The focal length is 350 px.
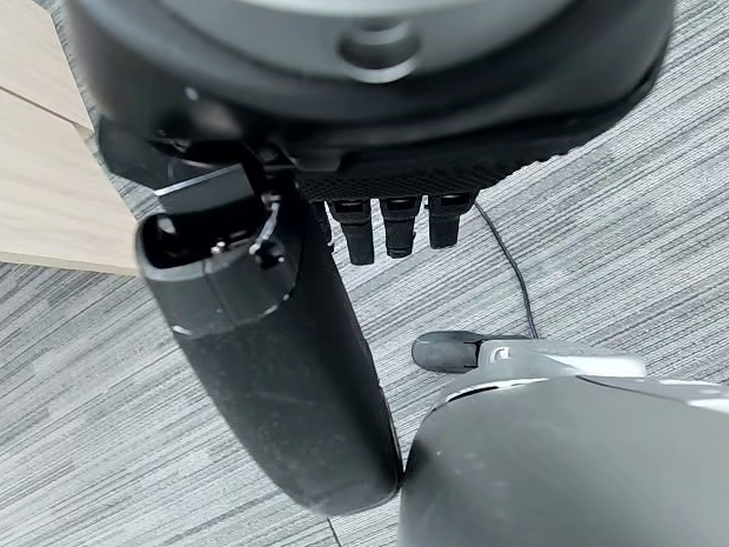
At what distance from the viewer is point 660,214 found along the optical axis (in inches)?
21.15

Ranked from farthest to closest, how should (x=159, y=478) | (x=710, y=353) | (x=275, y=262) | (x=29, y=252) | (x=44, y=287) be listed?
(x=44, y=287)
(x=159, y=478)
(x=710, y=353)
(x=29, y=252)
(x=275, y=262)

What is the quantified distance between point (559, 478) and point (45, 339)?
105.2 cm

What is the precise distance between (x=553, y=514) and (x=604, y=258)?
0.570 meters

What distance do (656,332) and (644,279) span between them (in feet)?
0.262

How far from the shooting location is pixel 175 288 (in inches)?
2.45

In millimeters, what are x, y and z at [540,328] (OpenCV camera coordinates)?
(277, 87, 561)

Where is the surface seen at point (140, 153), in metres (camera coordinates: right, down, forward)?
(-0.038, -0.020, 0.060)

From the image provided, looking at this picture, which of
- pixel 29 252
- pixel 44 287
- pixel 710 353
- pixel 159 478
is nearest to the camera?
pixel 29 252

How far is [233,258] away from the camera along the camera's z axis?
2.39 inches

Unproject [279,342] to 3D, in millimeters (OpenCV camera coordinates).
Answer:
(-17, 14, 69)

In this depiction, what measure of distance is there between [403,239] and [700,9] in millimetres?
747

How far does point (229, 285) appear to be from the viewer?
6.2 centimetres

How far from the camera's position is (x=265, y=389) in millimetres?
74

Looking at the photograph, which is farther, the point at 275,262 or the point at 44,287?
the point at 44,287

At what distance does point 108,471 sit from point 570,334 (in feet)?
3.075

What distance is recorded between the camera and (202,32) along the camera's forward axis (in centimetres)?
4.4

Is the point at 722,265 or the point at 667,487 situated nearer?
the point at 667,487

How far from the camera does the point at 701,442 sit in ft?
0.302

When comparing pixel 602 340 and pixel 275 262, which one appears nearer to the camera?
pixel 275 262

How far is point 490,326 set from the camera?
1.893 ft

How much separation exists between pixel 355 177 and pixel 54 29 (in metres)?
1.161

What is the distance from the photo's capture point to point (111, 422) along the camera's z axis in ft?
2.411
